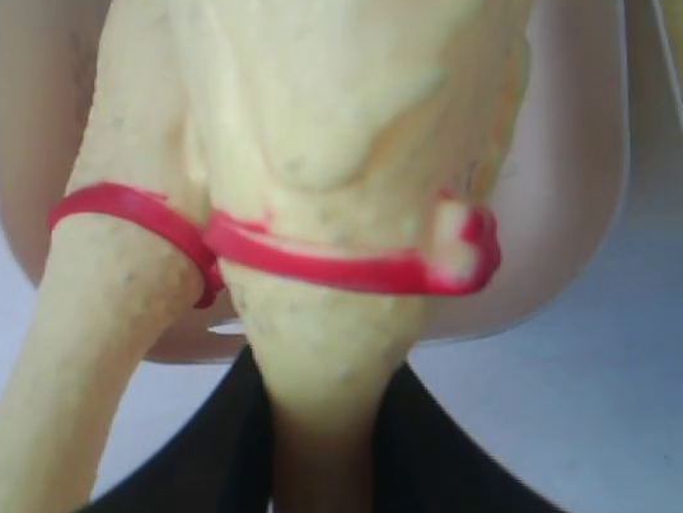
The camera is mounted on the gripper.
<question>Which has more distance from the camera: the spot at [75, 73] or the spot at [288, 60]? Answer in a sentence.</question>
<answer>The farther one is the spot at [75, 73].</answer>
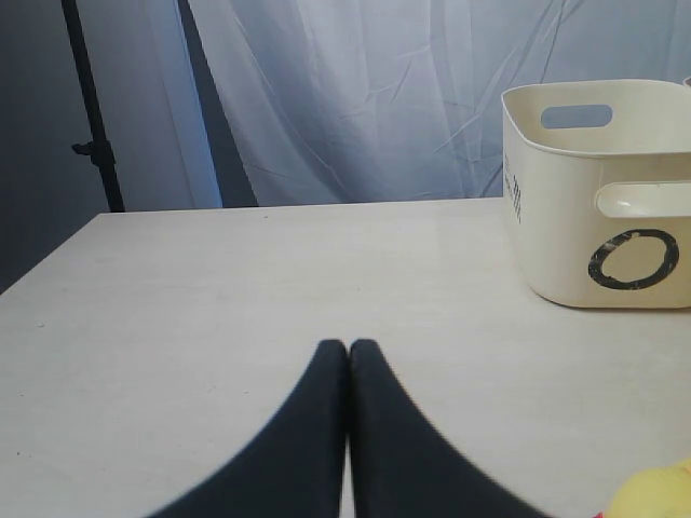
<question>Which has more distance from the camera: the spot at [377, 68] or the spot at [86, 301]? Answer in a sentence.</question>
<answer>The farther one is the spot at [377, 68].</answer>
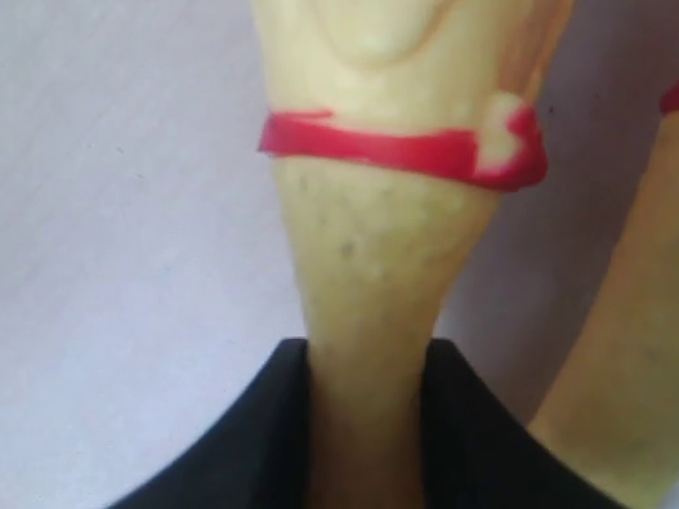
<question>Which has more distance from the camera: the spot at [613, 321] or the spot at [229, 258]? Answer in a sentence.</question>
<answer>The farther one is the spot at [229, 258].</answer>
